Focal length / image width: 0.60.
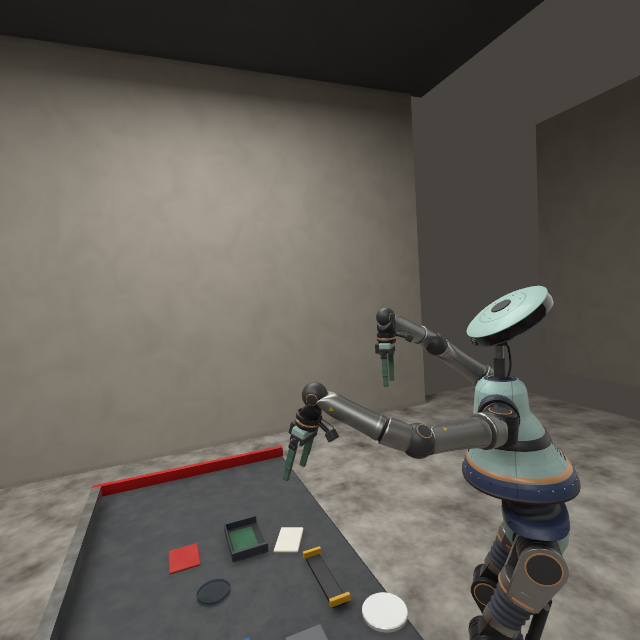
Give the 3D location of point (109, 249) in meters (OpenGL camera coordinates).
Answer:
(-2.087, 0.699, -3.900)

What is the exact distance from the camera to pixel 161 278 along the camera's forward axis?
4088mm

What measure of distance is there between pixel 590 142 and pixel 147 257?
6.403m

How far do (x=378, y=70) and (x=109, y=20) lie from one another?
273.1 centimetres

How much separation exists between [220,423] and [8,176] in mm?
3106

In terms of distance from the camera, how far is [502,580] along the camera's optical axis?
4.079 feet

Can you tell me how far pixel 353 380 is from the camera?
4970 millimetres

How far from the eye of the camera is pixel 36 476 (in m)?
3.756

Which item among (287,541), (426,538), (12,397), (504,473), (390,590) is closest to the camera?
(287,541)

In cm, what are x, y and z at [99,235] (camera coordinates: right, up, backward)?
(-216.5, 83.0, -386.3)

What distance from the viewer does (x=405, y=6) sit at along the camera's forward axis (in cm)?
349.3

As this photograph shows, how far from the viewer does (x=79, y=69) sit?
3742 mm

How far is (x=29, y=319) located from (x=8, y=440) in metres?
1.141

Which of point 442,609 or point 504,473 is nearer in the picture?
point 504,473

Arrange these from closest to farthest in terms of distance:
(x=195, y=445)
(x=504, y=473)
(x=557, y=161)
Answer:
1. (x=504, y=473)
2. (x=195, y=445)
3. (x=557, y=161)

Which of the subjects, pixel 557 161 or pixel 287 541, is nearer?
pixel 287 541

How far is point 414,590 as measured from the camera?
2.114 meters

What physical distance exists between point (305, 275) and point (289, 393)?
1.412 meters

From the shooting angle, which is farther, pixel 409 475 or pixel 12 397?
pixel 12 397

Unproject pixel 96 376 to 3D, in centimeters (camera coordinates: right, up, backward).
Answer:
(-221.9, -56.1, -390.6)

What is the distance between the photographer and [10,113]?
3561 mm

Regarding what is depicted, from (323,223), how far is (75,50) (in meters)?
2.915

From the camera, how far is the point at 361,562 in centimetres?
103.0
